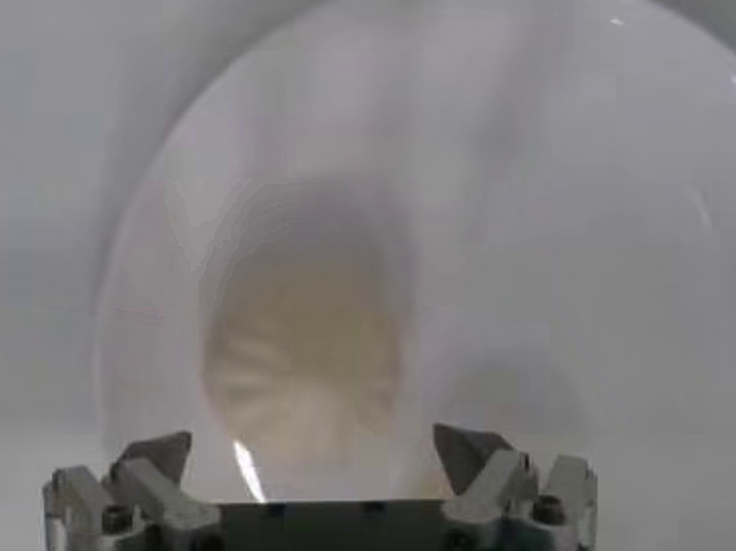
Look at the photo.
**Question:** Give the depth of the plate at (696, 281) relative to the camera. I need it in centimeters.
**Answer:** 30.7 cm

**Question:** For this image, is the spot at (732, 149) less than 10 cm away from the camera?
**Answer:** nope

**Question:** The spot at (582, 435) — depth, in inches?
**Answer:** 12.0 in

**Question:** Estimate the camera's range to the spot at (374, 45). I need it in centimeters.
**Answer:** 27.2 cm

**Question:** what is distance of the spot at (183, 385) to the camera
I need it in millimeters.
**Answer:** 267 mm

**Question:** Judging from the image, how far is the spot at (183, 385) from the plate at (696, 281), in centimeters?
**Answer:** 22.9 cm

